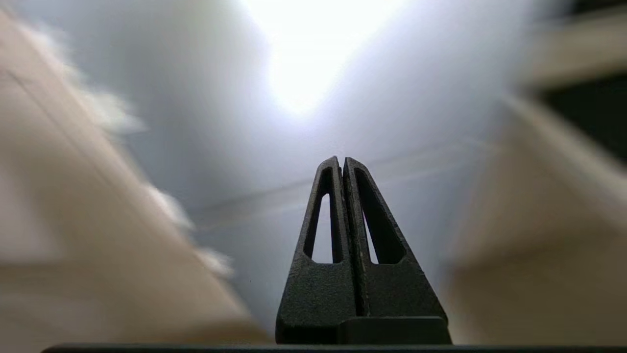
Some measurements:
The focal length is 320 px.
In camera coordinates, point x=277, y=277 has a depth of 0.806 m.
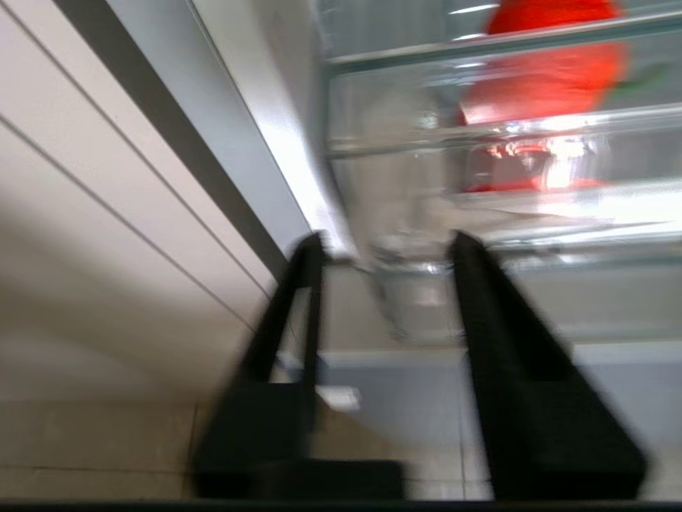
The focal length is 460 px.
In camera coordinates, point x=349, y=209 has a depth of 0.264 m.
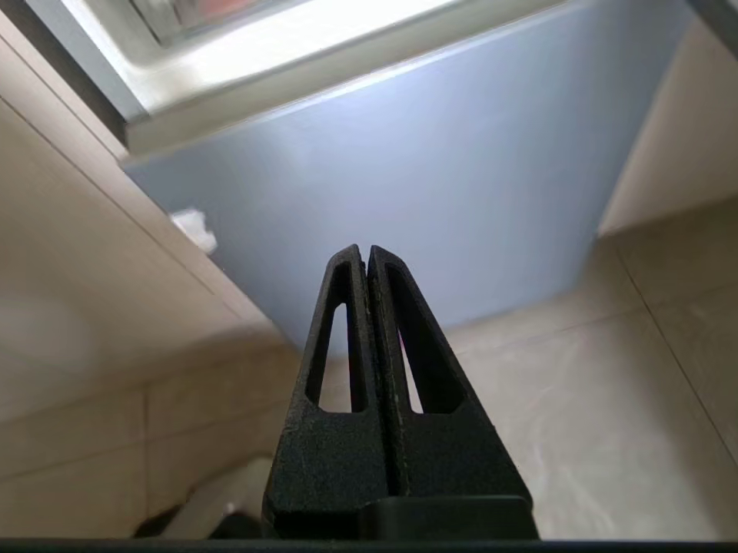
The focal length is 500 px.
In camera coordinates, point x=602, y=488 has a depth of 1.033 m.
